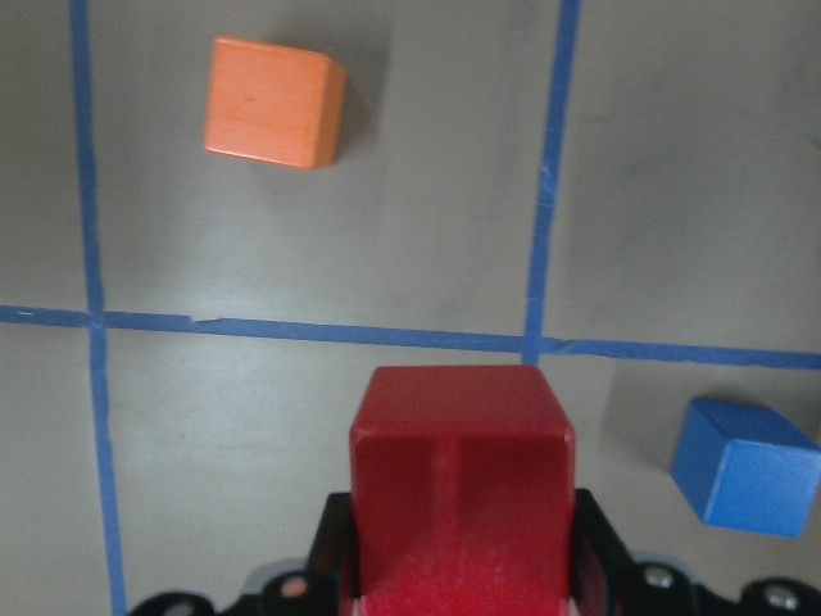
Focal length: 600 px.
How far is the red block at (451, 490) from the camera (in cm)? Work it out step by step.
Real size ≈ 5.0 cm
Edge pixels: (353, 490), (572, 490)
Size in pixels = 572 - 353 = 219 px
Depth = focal length × real size / size in pixels = 600 × 5.0 / 219 = 13.7 cm
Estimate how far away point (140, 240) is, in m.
0.326
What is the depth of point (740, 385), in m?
0.330
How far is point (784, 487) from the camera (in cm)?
29.0
